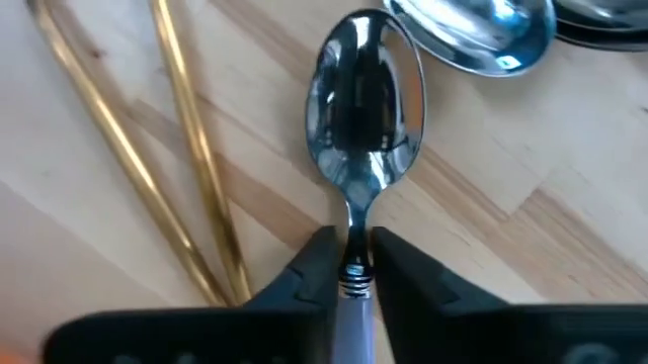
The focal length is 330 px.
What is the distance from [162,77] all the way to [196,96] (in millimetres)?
11

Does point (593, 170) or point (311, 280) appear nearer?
point (311, 280)

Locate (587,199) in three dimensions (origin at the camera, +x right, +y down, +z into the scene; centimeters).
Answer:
(8.2, 0.6, 10.4)

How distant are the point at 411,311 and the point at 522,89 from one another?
0.07 metres

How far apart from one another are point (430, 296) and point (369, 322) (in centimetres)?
5.1

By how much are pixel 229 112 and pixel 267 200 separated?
29 millimetres

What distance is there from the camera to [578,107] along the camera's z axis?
99 mm

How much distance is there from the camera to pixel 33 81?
93 mm

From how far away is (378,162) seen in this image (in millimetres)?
90

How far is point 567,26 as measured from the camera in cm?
8.8

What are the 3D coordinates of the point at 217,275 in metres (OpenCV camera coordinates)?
(-0.036, 0.030, 0.106)

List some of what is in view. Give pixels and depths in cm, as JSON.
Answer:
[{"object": "pale handle", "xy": [354, 329], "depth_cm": 10.5}]

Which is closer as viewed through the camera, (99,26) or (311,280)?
(311,280)

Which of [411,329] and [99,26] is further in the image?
[99,26]

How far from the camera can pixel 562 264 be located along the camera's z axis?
10.8 cm

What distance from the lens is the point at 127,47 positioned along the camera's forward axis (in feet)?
0.30

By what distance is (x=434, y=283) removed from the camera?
0.221 ft

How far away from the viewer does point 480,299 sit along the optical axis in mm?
62
